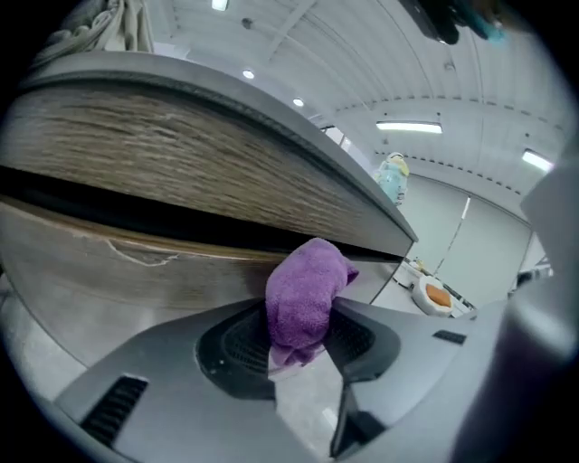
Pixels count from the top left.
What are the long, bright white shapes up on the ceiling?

Ceiling lights

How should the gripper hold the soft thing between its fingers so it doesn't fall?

Keep a steady, gentle pinch on the fabric and move it slowly so it doesn't slip or snag on the nearby edge.

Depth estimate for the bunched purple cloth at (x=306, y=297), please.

7.1 cm.

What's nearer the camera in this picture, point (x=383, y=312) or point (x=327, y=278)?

Point (x=383, y=312).

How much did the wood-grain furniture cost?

I can't tell its price from a photo.

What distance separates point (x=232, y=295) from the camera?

10.2 cm.

